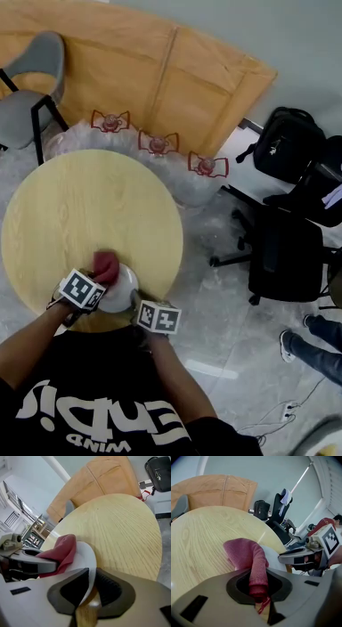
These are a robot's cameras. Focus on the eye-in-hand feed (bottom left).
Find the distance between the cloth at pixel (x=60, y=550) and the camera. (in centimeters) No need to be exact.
Roughly 16 cm.
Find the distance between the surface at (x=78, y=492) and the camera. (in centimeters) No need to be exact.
Roughly 82 cm.
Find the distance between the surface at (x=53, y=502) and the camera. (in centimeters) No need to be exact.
Roughly 126 cm.
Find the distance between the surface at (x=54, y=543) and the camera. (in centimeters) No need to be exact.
Roughly 33 cm.
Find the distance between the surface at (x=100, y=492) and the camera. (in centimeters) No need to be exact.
Roughly 69 cm.
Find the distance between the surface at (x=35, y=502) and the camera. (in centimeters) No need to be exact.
Roughly 160 cm.
